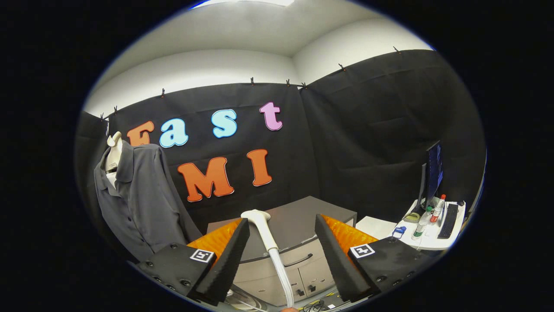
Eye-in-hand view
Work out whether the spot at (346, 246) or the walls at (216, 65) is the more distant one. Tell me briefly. The walls at (216, 65), by depth.
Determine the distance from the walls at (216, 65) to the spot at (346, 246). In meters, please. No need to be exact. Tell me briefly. Roughly 2.0 m in a straight line.
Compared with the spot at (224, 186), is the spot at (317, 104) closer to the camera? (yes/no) no
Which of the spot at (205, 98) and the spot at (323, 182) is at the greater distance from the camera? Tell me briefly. The spot at (323, 182) is more distant.
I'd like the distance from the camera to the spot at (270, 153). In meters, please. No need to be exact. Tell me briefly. Depth: 1.2 m.
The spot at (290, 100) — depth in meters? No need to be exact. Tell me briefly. About 1.4 m.
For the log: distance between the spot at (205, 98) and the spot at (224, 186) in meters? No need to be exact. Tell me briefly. Straight line: 0.9 m.
